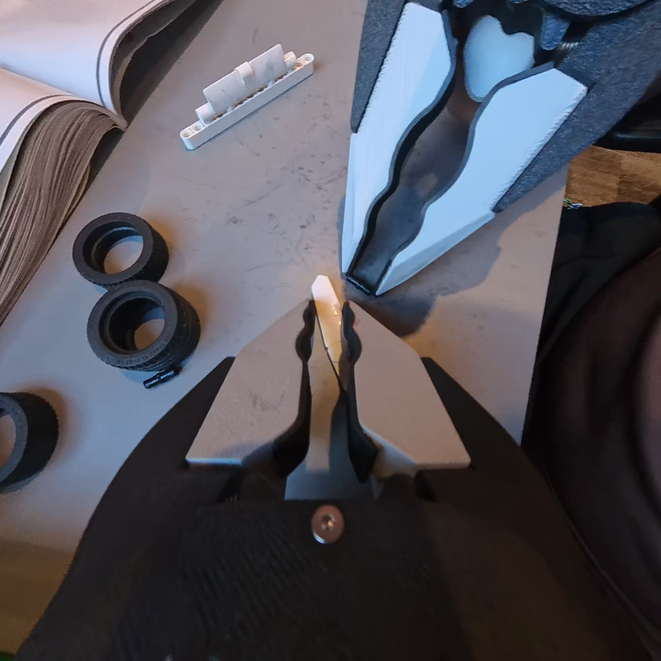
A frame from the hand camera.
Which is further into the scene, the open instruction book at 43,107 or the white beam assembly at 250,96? The white beam assembly.
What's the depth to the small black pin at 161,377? 141 millimeters.
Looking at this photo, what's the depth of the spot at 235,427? 71 millimeters.
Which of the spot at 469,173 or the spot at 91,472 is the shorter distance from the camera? The spot at 469,173.
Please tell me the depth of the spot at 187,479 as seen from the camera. 60 millimeters.
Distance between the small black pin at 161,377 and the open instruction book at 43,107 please 146 millimeters.
